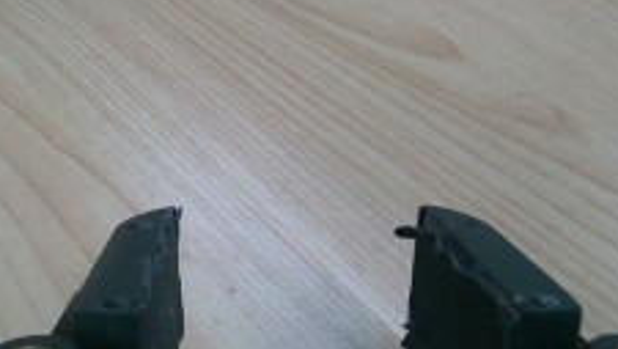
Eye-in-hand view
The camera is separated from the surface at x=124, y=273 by 7.6 cm.
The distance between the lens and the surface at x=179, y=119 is 16.1 cm.
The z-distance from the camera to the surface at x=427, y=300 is 9.3 cm.
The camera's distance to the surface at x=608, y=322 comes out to 12.9 cm.
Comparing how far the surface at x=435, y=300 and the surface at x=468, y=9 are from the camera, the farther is the surface at x=468, y=9.
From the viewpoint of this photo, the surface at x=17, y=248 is 13.8 cm away.
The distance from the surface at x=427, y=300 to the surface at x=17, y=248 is 9.9 cm.
